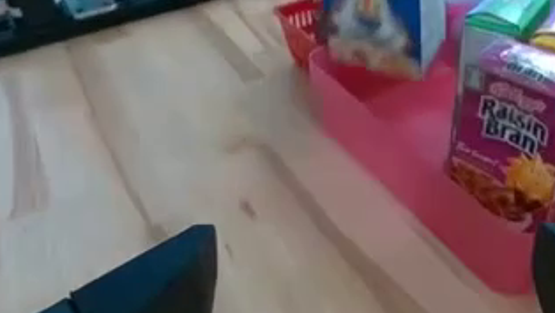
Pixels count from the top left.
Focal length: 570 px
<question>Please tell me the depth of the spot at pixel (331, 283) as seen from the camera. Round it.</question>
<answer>Maybe 38 cm.</answer>
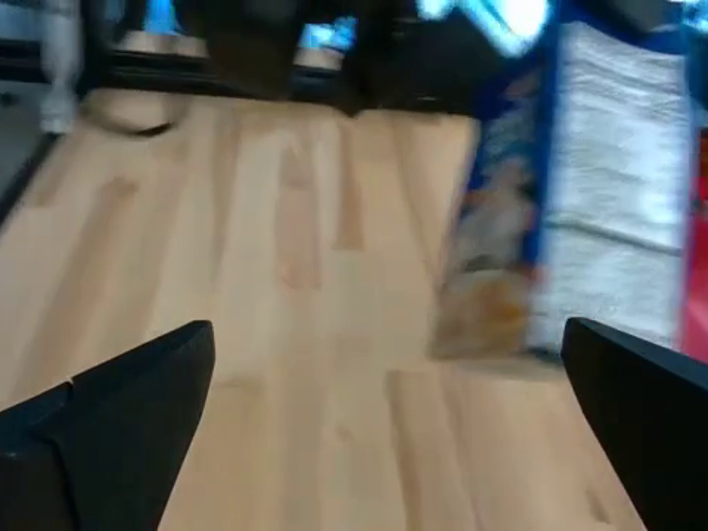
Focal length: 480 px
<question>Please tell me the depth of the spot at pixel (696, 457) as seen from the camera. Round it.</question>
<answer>Maybe 7 cm.</answer>
